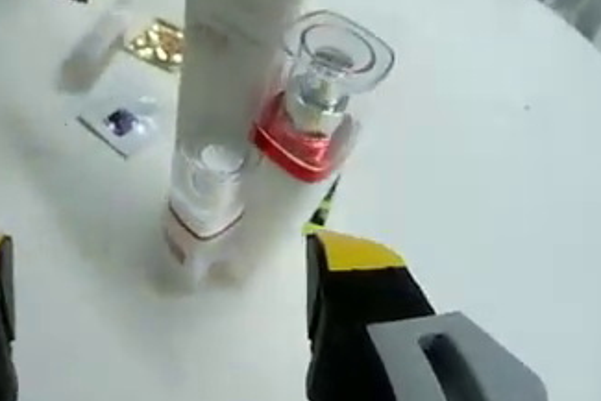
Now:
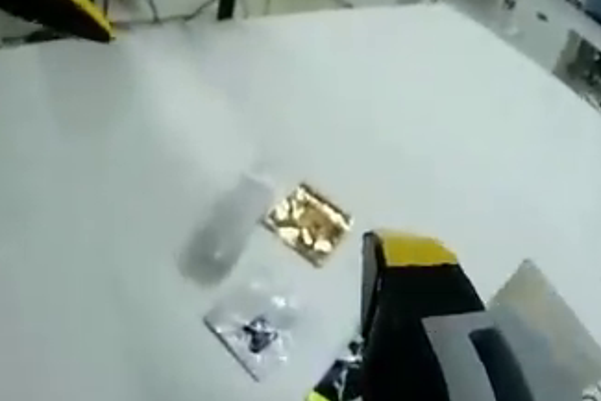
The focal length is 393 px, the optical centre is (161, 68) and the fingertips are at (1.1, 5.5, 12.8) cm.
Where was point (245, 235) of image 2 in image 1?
[107, 55]
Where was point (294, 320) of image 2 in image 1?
[153, 110]
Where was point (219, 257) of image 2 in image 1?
[85, 73]
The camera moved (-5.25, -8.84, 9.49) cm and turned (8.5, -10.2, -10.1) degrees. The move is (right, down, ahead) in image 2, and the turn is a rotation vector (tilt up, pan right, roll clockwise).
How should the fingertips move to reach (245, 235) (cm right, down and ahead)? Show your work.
In image 1: (107, 55)
Lens distortion: too large to triangulate
Depth ≈ 25.8 cm
Right of the camera ≈ 6.0 cm
Down from the camera ≈ 12.0 cm
Offset = (right, down, depth) − fingertips = (6.0, 12.0, 25.8) − (1.1, 5.5, 12.8) = (4.9, 6.5, 13.0) cm
Between the fingers? no
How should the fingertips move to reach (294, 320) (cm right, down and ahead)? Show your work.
In image 1: (153, 110)
Lens distortion: too large to triangulate
Depth ≈ 21.9 cm
Right of the camera ≈ 9.2 cm
Down from the camera ≈ 17.4 cm
Offset = (right, down, depth) − fingertips = (9.2, 17.4, 21.9) − (1.1, 5.5, 12.8) = (8.1, 11.9, 9.1) cm
Between the fingers? no
